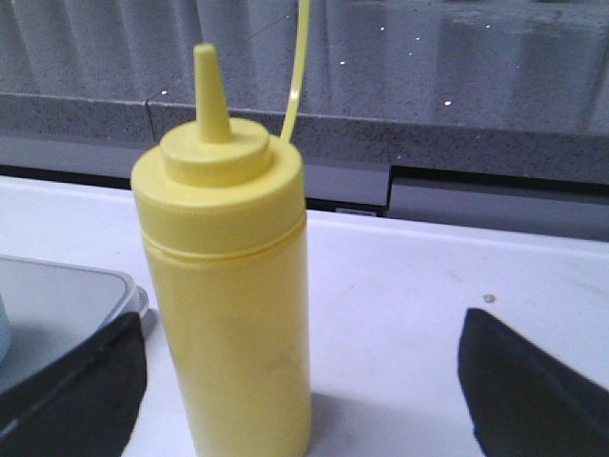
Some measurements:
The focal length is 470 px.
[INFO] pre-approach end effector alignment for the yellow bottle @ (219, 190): Left by 30 millimeters; up by 26 millimeters.
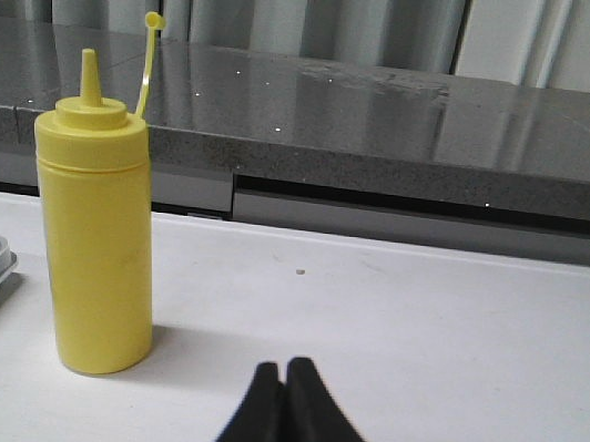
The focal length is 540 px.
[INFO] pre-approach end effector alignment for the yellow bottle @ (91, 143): Left by 106 millimeters; up by 23 millimeters.
